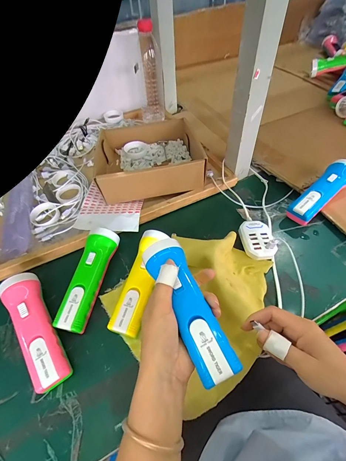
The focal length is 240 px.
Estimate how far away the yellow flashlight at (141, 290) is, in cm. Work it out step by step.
Endpoints: (160, 231), (120, 334)
True size ≈ 16.9 cm
Apparent size = √((160 - 120)² + (334 - 231)²) = 110 px
Depth = focal length × true size / apparent size = 240 × 16.9 / 110 = 36.9 cm
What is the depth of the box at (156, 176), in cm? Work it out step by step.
Endpoints: (93, 174), (206, 156)
True size ≈ 25.0 cm
Apparent size = √((206 - 93)² + (174 - 156)²) = 114 px
Depth = focal length × true size / apparent size = 240 × 25.0 / 114 = 52.6 cm
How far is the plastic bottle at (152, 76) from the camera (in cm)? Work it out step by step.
Endpoints: (148, 18), (154, 121)
True size ≈ 26.6 cm
Apparent size = √((154 - 148)² + (121 - 18)²) = 103 px
Depth = focal length × true size / apparent size = 240 × 26.6 / 103 = 62.0 cm
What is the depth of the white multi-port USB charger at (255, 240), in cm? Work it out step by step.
Endpoints: (258, 220), (258, 260)
True size ≈ 6.9 cm
Apparent size = 260 - 220 = 40 px
Depth = focal length × true size / apparent size = 240 × 6.9 / 40 = 41.4 cm
